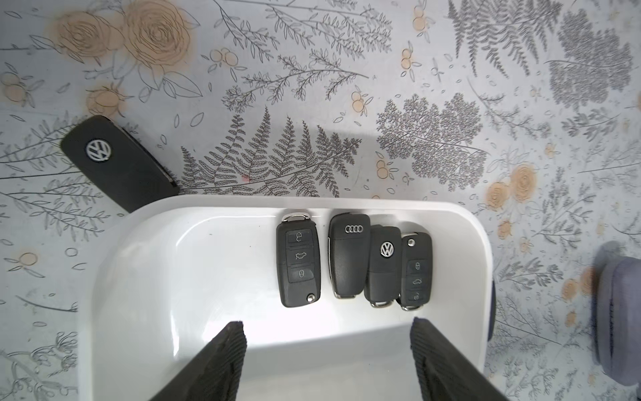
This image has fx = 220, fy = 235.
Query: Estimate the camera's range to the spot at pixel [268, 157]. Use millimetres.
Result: 181 millimetres.
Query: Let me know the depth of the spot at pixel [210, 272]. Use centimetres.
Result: 17.3 centimetres.
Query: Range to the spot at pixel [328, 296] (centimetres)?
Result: 20.1 centimetres.
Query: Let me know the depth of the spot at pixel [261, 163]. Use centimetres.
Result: 18.0 centimetres.
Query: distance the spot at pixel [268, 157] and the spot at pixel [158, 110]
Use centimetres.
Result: 8.1 centimetres.
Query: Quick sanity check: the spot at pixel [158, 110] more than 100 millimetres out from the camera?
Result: Yes.
